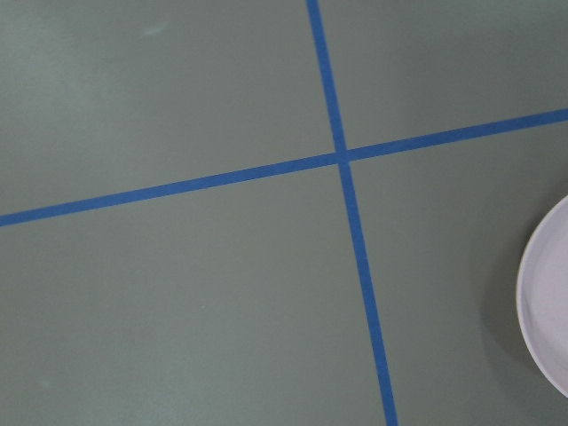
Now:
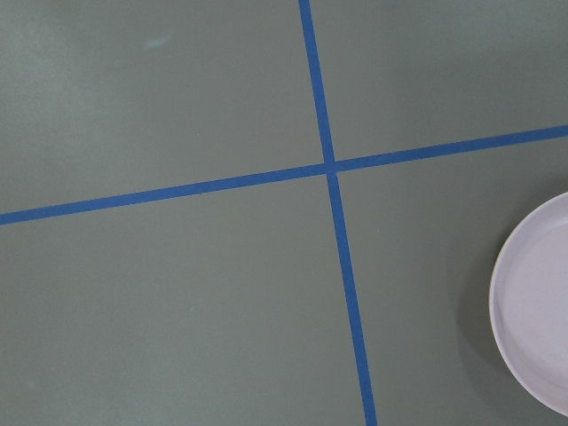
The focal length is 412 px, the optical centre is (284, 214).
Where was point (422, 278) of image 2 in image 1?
[442, 271]
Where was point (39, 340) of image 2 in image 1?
[51, 341]
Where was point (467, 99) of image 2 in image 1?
[490, 76]
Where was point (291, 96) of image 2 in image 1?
[298, 81]
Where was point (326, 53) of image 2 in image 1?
[334, 32]
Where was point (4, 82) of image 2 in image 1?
[1, 79]
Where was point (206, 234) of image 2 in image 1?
[213, 231]
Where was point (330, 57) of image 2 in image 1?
[339, 36]
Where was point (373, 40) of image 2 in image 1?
[385, 15]
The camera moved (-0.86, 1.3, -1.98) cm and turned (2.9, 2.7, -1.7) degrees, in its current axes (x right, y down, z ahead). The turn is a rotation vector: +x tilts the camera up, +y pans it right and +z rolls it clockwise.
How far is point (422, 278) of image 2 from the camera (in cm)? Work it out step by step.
Same point in image 1: (442, 271)
Lens distortion: small
With the camera's turn undone = (442, 271) rotated by (-2.9, -2.7, 1.7) degrees = (419, 296)
Disparity in y = 296 - 278 = 18 px
Pixels from centre = 296 - 214 = 82 px
Depth = (focal length · move down - pixels from centre · move ahead) / disparity = (412 · 1.3 - 82 · (-1.98)) / 18 = (535.6 - (-162.36)) / 18 = 697.96 / 18 = 38.8 cm
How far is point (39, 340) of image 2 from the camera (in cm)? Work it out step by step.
Same point in image 1: (51, 341)
Lens distortion: small
With the camera's turn undone = (51, 341) rotated by (-2.9, -2.7, 1.7) degrees = (16, 361)
Disparity in x = 16 - 39 = -23 px
Pixels from centre = 16 - 284 = -268 px
Depth = (focal length · move right - pixels from centre · move ahead) / disparity = (412 · (-0.86) - (-268) · (-1.98)) / (-23) = (-354.32 - 530.64) / (-23) = -884.96 / (-23) = 38.5 cm
